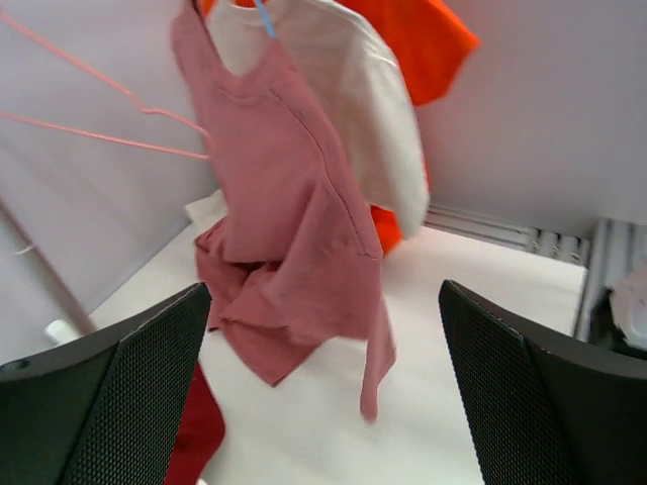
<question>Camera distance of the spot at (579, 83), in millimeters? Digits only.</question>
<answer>533</answer>
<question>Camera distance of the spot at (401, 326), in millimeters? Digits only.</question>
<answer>569</answer>
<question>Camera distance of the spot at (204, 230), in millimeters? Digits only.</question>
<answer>811</answer>
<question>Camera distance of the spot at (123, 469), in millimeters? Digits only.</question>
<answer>90</answer>
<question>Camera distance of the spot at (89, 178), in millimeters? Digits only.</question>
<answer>656</answer>
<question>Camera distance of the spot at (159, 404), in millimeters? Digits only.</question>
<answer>109</answer>
